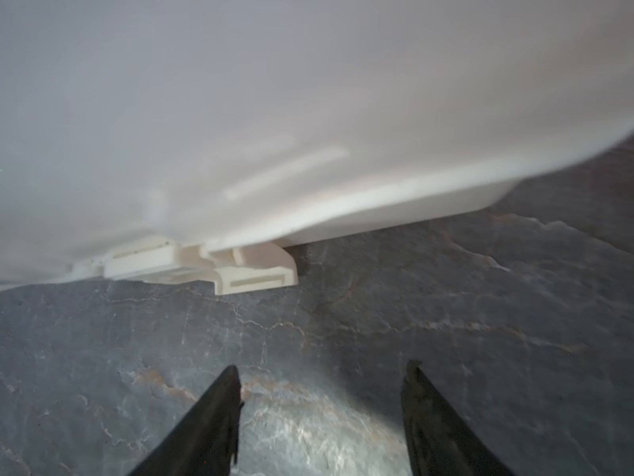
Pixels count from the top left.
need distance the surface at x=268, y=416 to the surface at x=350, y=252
Roughly 8.7 cm.
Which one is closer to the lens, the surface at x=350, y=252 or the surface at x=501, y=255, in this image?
The nearer one is the surface at x=501, y=255.
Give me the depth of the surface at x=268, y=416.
I'd estimate 13.6 cm.
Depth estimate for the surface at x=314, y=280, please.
Approximately 13.7 cm.
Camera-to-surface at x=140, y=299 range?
That's 18.2 cm.
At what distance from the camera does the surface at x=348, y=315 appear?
12.8 cm or so.
